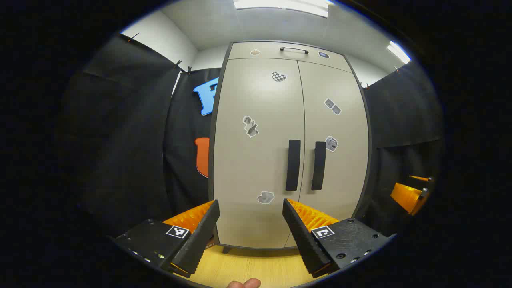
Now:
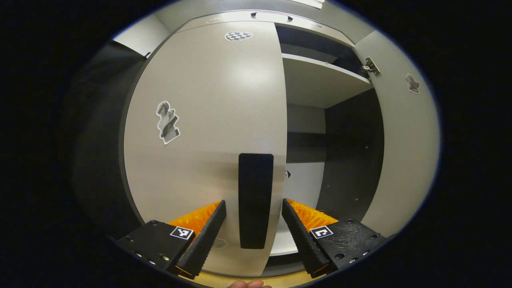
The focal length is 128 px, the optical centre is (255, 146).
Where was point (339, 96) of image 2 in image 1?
hidden
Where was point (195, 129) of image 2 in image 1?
[266, 131]
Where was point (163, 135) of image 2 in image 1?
[248, 133]
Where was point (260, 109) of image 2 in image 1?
[293, 123]
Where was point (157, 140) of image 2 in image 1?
[245, 135]
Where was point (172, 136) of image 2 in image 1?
[254, 133]
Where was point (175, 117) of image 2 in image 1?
[255, 124]
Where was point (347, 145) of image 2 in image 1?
hidden
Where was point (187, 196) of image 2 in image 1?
[260, 162]
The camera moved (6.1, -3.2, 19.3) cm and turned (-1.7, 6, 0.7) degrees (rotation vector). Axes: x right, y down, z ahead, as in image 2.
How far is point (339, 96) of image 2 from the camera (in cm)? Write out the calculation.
Same point in image 1: hidden, so can't triangulate
Depth: about 26.8 cm
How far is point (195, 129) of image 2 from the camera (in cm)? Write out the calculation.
Same point in image 1: (266, 131)
Lens distortion: too large to triangulate
Depth: about 12.9 cm
